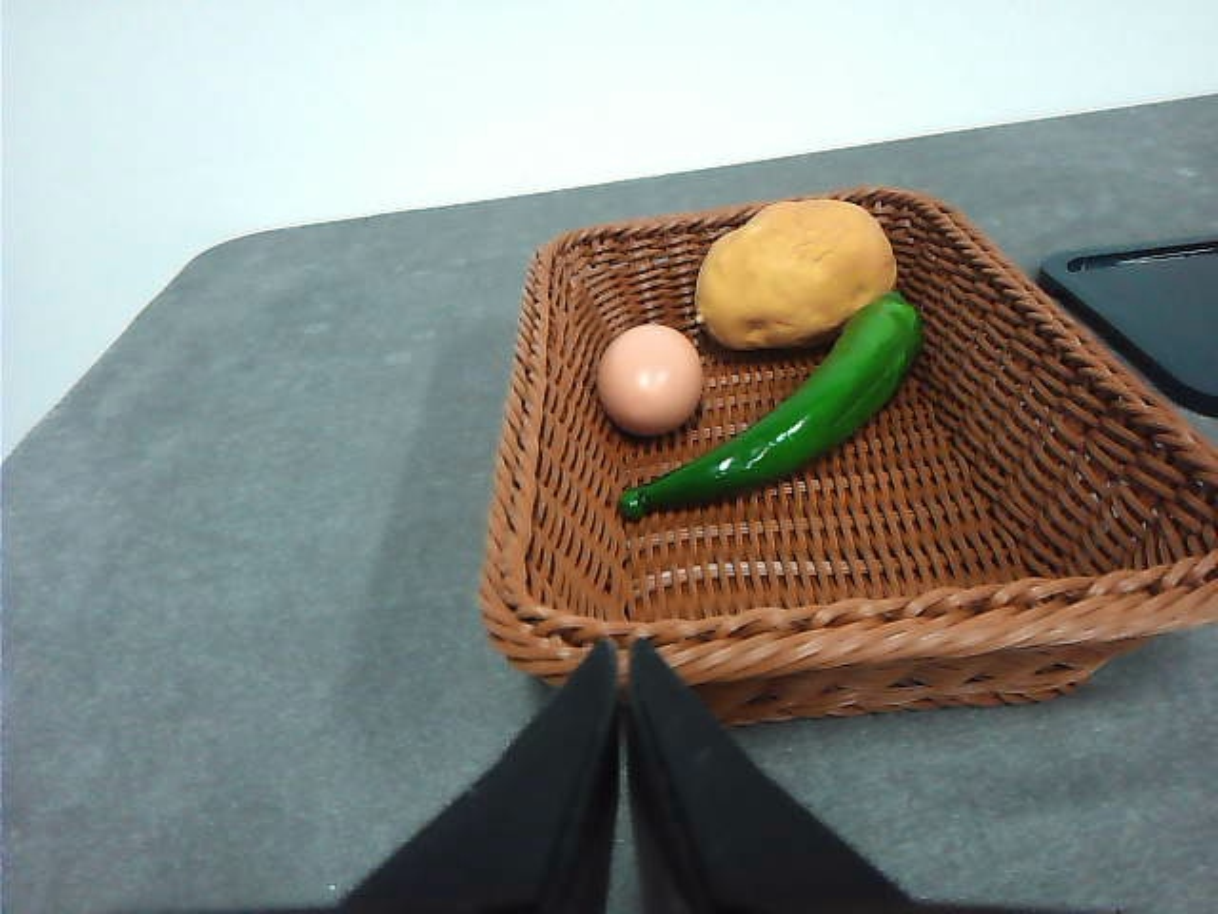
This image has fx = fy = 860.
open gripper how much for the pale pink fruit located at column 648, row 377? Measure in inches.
1.6 in.
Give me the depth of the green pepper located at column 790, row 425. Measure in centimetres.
31.6 cm.
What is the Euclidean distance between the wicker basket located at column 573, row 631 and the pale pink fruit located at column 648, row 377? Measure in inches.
6.1 in.
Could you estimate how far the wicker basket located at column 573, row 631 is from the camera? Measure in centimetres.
20.3 cm.
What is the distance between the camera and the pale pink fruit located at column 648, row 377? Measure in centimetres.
33.7 cm.
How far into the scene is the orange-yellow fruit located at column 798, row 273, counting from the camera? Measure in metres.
0.365 m.
